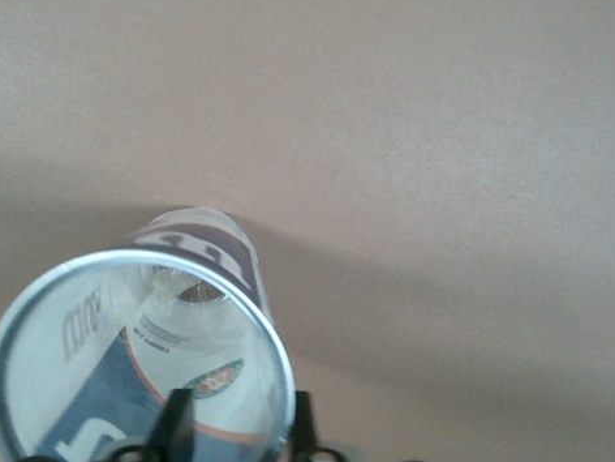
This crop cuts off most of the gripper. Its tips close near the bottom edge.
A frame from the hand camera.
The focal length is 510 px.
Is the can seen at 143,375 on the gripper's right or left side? Left.
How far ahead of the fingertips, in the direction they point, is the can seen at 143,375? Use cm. 4.5 cm.
